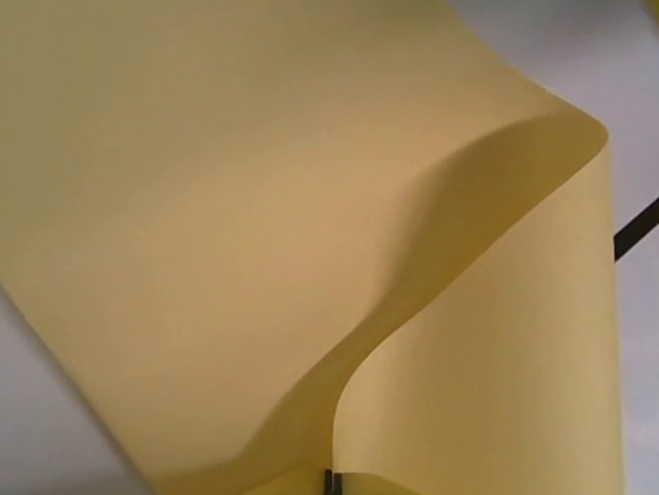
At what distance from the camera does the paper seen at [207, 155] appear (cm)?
about 10.6 cm
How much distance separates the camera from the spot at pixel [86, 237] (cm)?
about 9.7 cm
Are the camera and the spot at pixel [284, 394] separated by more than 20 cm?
no
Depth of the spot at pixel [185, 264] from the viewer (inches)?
about 3.9 in
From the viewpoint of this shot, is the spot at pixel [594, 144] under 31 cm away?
yes
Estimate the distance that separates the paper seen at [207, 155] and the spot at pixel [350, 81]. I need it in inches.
about 1.1 in
